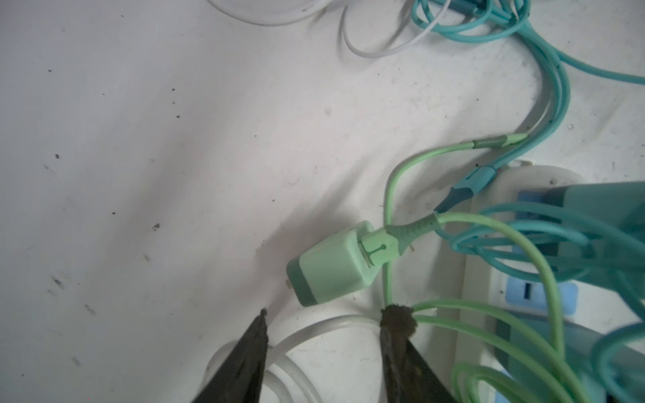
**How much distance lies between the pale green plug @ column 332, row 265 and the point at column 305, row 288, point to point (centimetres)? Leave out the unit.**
2.2

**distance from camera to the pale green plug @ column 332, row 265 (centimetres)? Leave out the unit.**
11.5

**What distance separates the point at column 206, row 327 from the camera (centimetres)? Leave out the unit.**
17.0

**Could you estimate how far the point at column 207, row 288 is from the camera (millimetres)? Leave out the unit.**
172

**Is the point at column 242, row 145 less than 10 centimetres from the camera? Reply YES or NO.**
NO

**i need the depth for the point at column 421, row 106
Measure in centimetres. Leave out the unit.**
15.8

